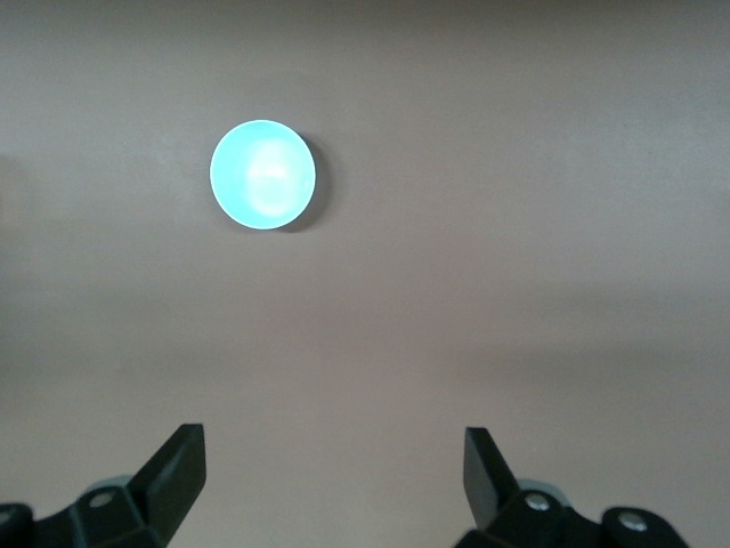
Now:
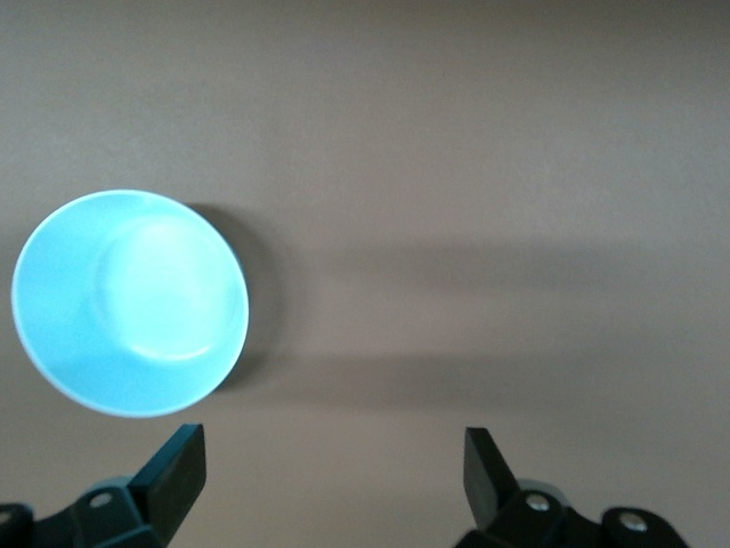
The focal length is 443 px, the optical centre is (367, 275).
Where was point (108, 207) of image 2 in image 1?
[251, 130]
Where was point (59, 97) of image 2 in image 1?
[222, 84]
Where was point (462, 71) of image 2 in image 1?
[418, 56]
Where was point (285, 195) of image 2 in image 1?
[331, 126]
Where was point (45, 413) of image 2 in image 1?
[213, 246]
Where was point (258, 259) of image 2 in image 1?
[318, 160]
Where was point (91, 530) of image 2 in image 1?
on the gripper
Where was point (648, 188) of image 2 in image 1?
[524, 111]
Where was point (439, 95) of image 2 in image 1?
[407, 69]
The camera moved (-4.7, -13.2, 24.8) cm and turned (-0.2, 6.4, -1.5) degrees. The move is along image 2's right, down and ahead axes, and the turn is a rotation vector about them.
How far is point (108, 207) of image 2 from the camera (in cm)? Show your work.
In image 1: (251, 130)
Lens distortion: small
Without the rotation = (251, 130) rotated by (0.2, -6.4, 1.5) degrees = (200, 119)
Parallax in x = 200 - 108 = 92 px
Pixels from centre = 200 - 367 = -167 px
Depth = (focal length * move right - pixels from centre * move ahead) / parallax = (443 * (-4.7) - (-167) * 24.8) / 92 = (-2082.1 - (-4141.6)) / 92 = 2059.5 / 92 = 22.4 cm
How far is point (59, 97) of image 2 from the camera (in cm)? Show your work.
In image 1: (222, 84)
Lens distortion: small
Without the rotation = (222, 84) rotated by (0.2, -6.4, 1.5) degrees = (170, 69)
Parallax in x = 170 - 59 = 111 px
Pixels from centre = 170 - 367 = -197 px
Depth = (focal length * move right - pixels from centre * move ahead) / parallax = (443 * (-4.7) - (-197) * 24.8) / 111 = (-2082.1 - (-4885.6)) / 111 = 2803.5 / 111 = 25.3 cm
